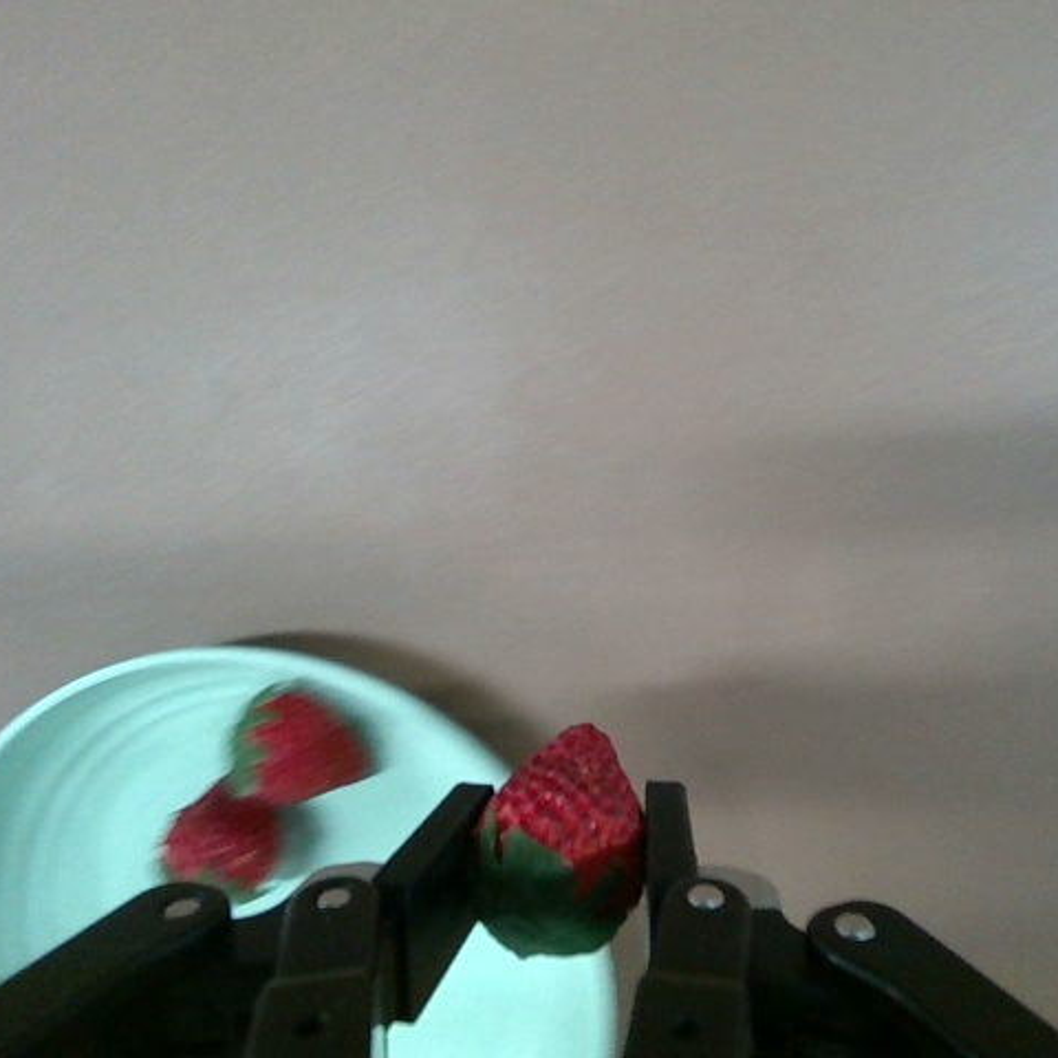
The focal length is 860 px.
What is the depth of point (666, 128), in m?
0.217
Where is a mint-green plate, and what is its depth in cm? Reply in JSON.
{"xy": [47, 832], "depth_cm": 25.3}
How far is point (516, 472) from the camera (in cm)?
23.3
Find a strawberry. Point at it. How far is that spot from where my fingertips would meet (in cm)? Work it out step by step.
Where the fingertips would meet: at (561, 861), depth ≈ 16.4 cm
Strawberry: at (560, 827), depth ≈ 13.9 cm
Forward = object depth − fingertip depth = 13.9 − 16.4 = -2.5 cm
Right of the fingertips ≈ 0.1 cm
Down from the fingertips ≈ -1.5 cm
Straight-line distance = √(forward² + right² + down²) = √((-2.5)² + 0.1² + (-1.5)²) = 2.9 cm
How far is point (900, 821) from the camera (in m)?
0.236
